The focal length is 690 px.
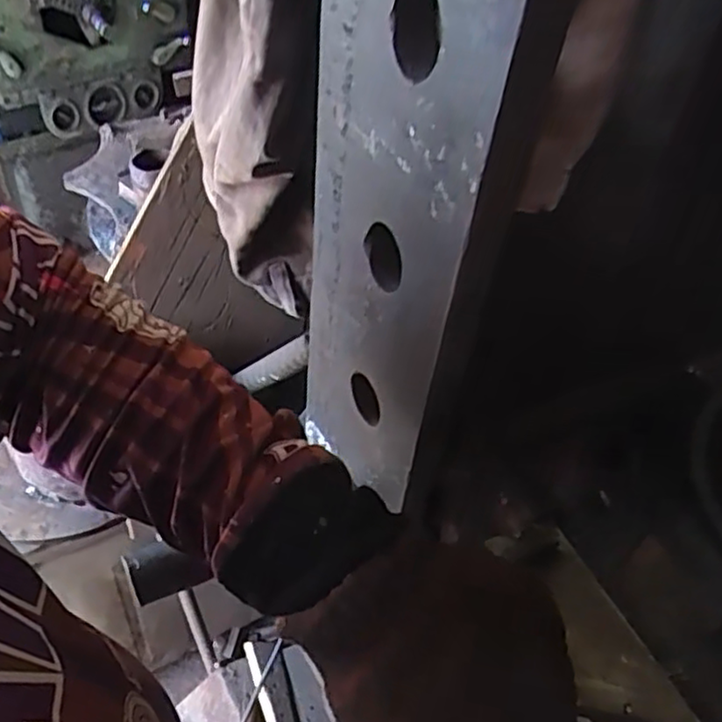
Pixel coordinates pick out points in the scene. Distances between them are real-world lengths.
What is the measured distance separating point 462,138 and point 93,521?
0.401 meters

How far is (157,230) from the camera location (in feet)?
1.928

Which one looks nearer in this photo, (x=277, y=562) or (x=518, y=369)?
(x=277, y=562)

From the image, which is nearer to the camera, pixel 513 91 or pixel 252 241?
pixel 513 91

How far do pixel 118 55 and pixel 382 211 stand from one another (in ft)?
5.870

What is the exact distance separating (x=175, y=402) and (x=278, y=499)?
0.067 meters

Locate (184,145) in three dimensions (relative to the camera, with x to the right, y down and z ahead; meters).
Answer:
(-0.148, -0.170, 0.588)

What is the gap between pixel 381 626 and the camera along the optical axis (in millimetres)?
252

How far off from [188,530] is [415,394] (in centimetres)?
13.2

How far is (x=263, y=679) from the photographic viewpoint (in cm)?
95.5

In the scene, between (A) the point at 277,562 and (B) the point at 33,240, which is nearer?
(A) the point at 277,562

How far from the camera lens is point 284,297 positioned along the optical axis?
1.723 feet

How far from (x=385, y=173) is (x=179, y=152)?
1.080 ft

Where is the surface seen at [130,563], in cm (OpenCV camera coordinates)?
(-14.1, 12.3, 39.3)

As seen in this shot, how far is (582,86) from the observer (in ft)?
0.881

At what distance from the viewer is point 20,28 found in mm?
1703

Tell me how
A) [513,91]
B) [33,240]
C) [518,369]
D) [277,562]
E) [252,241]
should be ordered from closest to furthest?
[513,91]
[277,562]
[33,240]
[252,241]
[518,369]

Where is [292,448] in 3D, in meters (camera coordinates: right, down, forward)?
(-0.032, 0.040, 0.303)

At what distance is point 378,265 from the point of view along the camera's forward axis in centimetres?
34.5

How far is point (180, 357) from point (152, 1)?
5.852ft

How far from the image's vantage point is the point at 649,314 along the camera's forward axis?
53.9cm

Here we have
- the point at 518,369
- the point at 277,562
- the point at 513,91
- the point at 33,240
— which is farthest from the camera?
the point at 518,369

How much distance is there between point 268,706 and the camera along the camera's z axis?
0.948 meters
